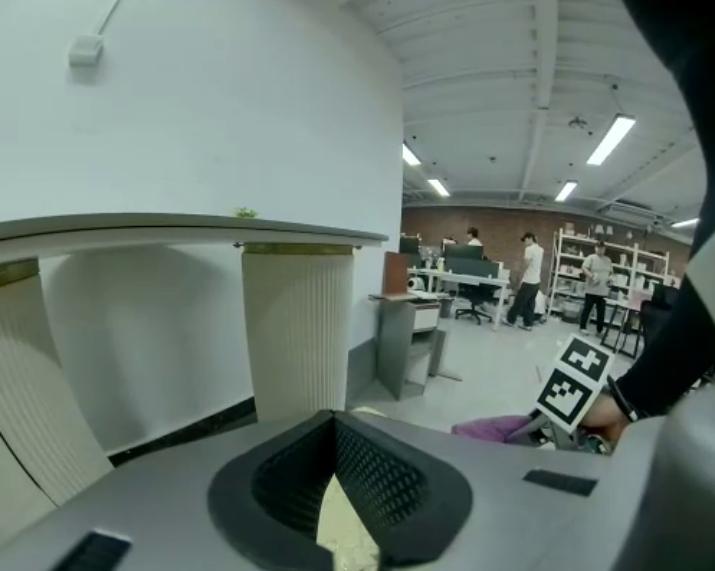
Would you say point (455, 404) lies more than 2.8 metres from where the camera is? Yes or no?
no
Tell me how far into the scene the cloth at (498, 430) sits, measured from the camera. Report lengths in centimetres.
It's roughly 27.6 centimetres from the lens.
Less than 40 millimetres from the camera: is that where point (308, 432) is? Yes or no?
no
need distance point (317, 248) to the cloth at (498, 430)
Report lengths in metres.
Somewhere around 0.458 metres.
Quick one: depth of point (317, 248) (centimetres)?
It's 42.0 centimetres away.
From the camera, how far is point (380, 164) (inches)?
Roughly 56.1 inches from the viewpoint.
